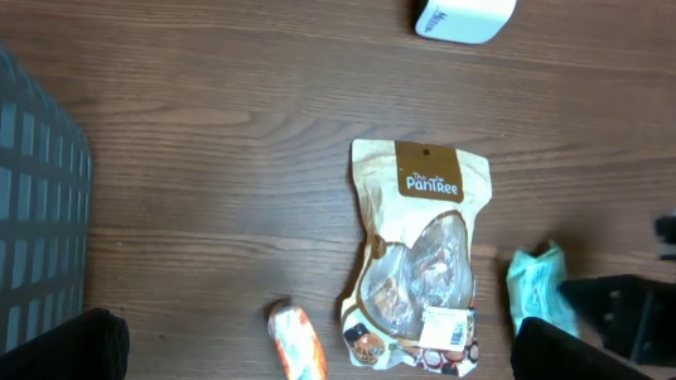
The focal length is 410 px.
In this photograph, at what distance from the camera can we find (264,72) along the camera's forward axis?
0.419 m

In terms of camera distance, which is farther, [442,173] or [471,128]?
[471,128]

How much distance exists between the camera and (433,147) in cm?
43.6

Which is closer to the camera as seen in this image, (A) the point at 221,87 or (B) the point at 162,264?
(B) the point at 162,264

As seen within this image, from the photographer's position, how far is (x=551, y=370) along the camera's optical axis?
0.273ft

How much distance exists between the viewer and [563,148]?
480mm

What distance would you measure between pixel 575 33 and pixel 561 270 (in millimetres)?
283

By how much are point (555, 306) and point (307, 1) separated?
410mm

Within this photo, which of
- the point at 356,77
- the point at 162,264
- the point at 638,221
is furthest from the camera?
the point at 638,221

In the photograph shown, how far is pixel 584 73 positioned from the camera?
497 mm

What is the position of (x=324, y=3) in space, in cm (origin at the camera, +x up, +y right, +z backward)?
(20.2, -1.5, -44.1)

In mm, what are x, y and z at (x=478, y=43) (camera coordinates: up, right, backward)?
(166, 159, -472)

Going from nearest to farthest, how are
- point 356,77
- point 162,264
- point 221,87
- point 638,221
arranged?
point 162,264 < point 221,87 < point 356,77 < point 638,221

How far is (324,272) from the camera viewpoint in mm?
411

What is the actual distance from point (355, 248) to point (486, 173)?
0.163 m

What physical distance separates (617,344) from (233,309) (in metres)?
0.332

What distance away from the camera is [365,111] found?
1.432ft

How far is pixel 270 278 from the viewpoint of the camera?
0.399 meters

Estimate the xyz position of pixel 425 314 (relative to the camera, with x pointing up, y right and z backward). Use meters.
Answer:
(-0.118, 0.082, -0.391)

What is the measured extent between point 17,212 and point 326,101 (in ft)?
0.956

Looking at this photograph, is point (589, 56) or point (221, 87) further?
point (589, 56)

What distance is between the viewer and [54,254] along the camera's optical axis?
0.269 meters

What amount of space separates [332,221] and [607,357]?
0.346 m
